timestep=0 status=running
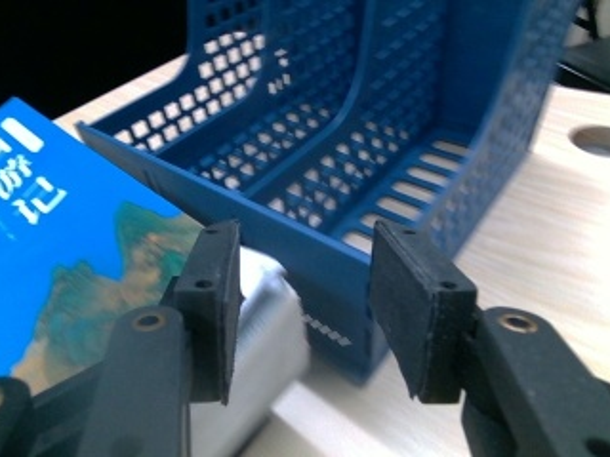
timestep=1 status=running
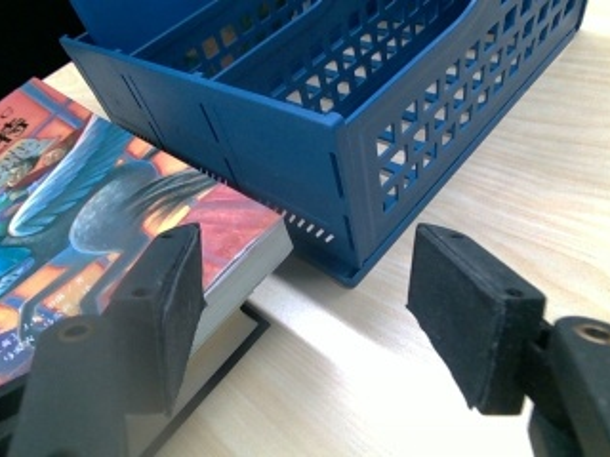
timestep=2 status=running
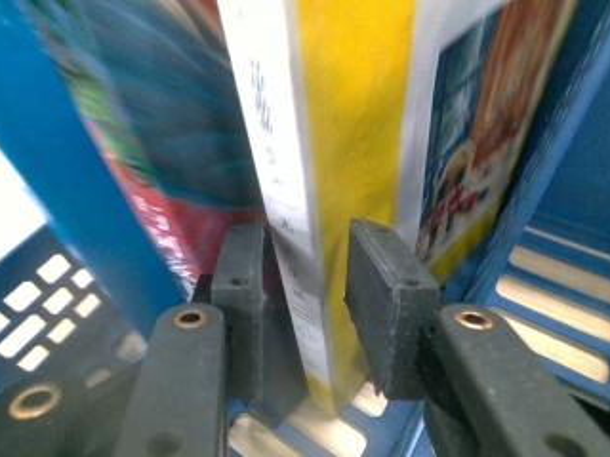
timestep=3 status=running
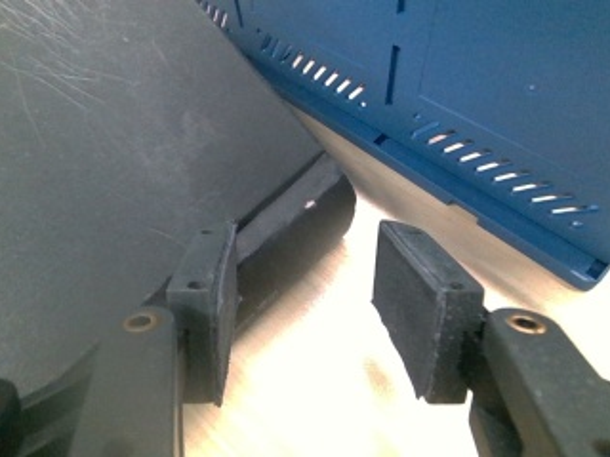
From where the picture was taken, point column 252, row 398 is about thirteen centimetres away.
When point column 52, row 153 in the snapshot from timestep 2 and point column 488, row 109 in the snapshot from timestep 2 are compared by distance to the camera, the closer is point column 52, row 153 in the snapshot from timestep 2.
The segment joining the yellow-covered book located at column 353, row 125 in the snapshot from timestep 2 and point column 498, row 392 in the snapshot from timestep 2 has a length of five centimetres.
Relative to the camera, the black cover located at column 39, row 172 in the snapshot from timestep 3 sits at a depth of twelve centimetres.
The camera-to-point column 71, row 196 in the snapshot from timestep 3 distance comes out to twelve centimetres.
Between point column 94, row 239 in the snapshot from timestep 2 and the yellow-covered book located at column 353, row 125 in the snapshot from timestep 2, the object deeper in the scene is point column 94, row 239 in the snapshot from timestep 2.
